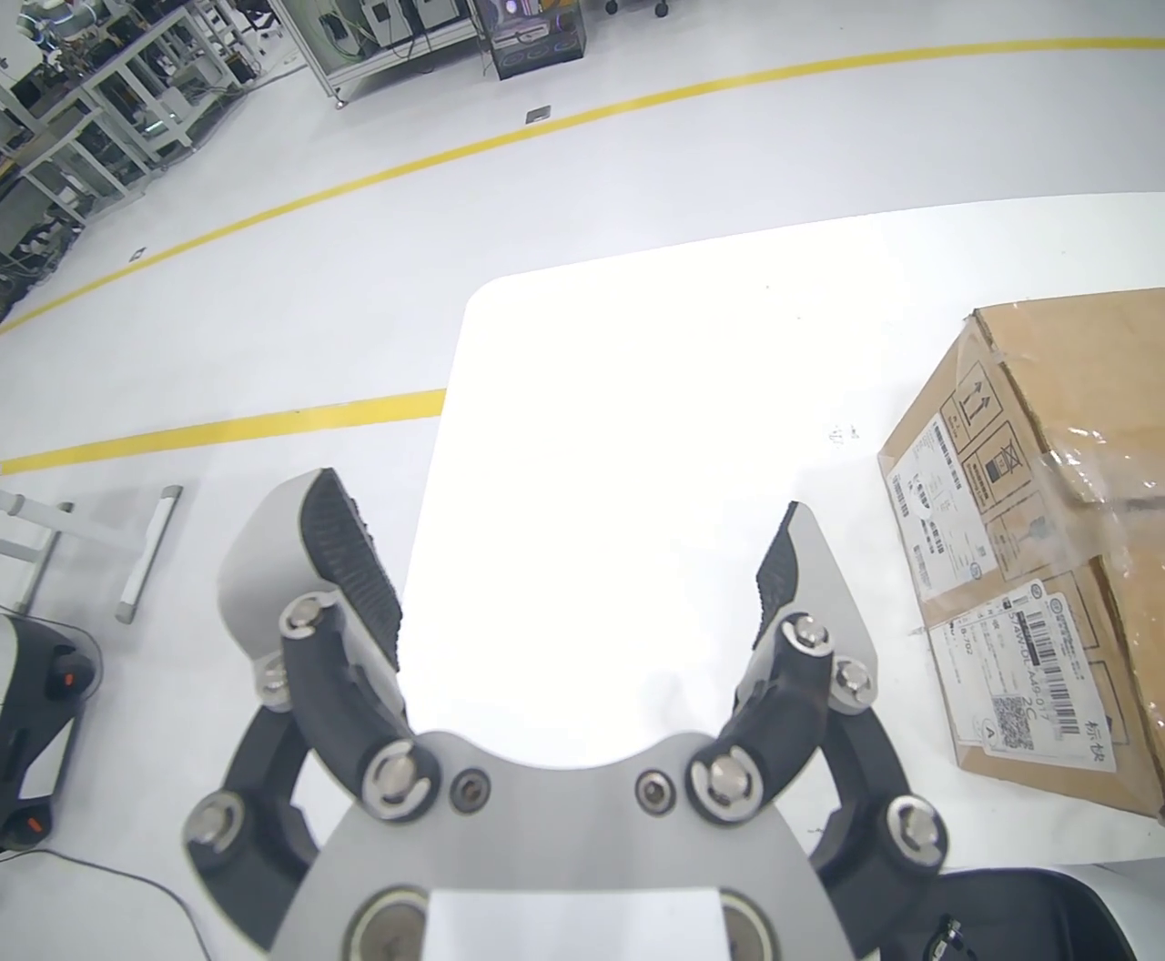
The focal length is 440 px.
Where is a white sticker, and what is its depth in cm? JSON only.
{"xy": [944, 535], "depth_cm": 26.9}
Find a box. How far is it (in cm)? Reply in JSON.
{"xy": [1025, 465], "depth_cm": 19.3}
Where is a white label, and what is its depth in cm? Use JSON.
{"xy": [1013, 665], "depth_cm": 21.1}
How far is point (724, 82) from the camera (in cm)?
168.9
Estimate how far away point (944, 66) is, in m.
1.434
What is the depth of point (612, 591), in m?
0.371
